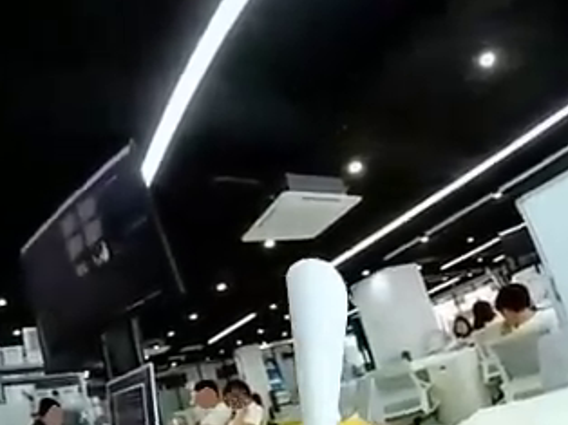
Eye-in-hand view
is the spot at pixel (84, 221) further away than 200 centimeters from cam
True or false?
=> false
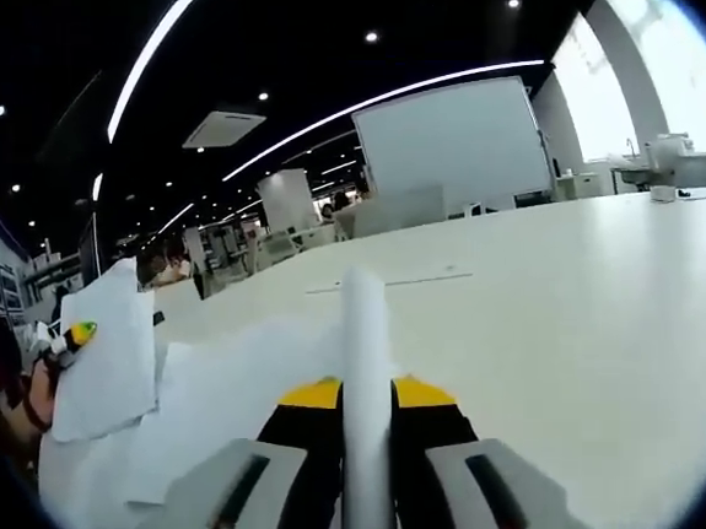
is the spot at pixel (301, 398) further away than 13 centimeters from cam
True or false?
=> false
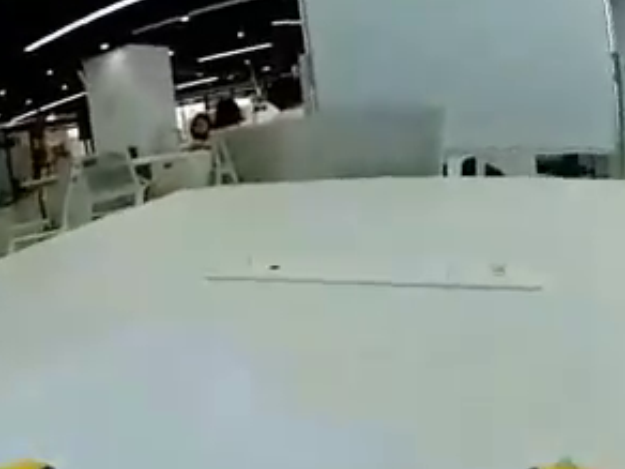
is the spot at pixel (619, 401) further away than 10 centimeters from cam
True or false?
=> true
